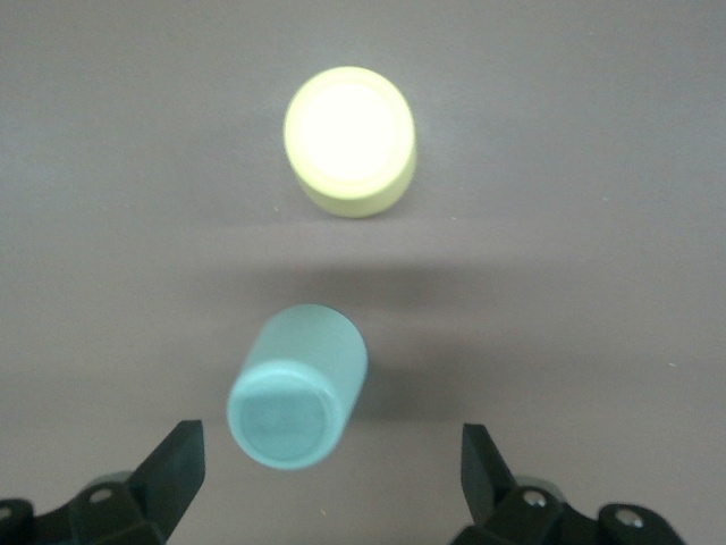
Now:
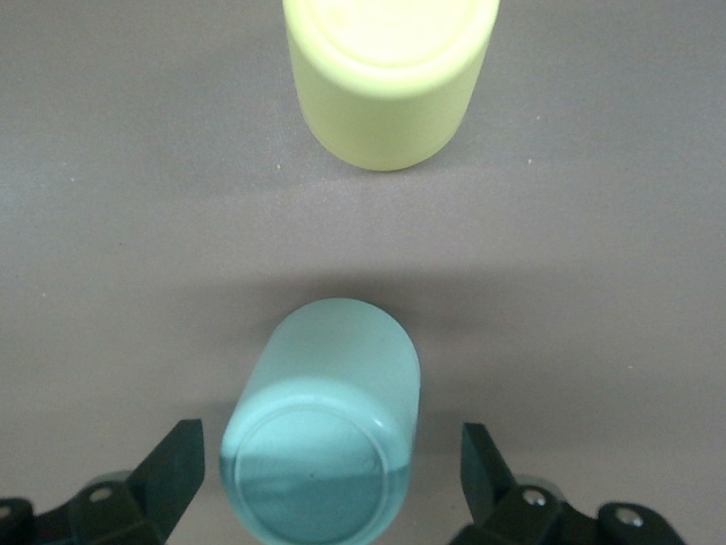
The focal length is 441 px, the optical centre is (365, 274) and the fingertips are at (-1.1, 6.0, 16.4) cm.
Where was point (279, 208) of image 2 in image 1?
[274, 238]
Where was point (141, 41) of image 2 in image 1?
[180, 112]
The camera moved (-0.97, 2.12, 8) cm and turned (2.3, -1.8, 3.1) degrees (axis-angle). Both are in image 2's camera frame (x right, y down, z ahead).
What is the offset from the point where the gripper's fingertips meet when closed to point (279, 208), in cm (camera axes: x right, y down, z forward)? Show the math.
In image 1: (274, 238)
Lens distortion: small
With the camera's turn undone = (274, 238) rotated by (-2.3, 1.8, -3.1) degrees = (287, 260)
Parallax in y = 260 − 208 = 52 px
Pixels from centre = 260 − 274 = -14 px
Depth = (focal length × move down − pixels from centre × move ahead) / parallax = (441 × 2.12 − (-14) × 8) / 52 = (934.92 − (-112)) / 52 = 1046.92 / 52 = 20.1 cm
Right of the camera = (x − centre x) × depth / focal length = (279 − 365) × 20.1 / 441 = -3.9 cm
Down from the camera = (y − centre y) × depth / focal length = (208 − 274) × 20.1 / 441 = -3.0 cm
From the fingertips = (right, down, depth) − fingertips = (-3.9, -3.0, 20.1) − (-1.1, 6.0, 16.4) = (-2.8, -9.0, 3.7) cm
Would closing now pinch that exact spot? no
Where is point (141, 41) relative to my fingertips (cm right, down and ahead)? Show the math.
In image 1: (180, 112)
Lens distortion: small
With the camera's turn undone = (180, 112) rotated by (-2.3, 1.8, -3.1) degrees = (191, 143)
Parallax in y = 143 − 41 = 102 px
Pixels from centre = 143 − 274 = -131 px
Depth = (focal length × move down − pixels from centre × move ahead) / parallax = (441 × 2.12 − (-131) × 8) / 102 = (934.92 − (-1048)) / 102 = 1982.92 / 102 = 19.4 cm
Right of the camera ≈ -10.0 cm
Down from the camera ≈ -10.4 cm
From the fingertips = (right, down, depth) − fingertips = (-10.0, -10.4, 19.4) − (-1.1, 6.0, 16.4) = (-8.9, -16.4, 3.0) cm
Would closing now pinch that exact spot? no
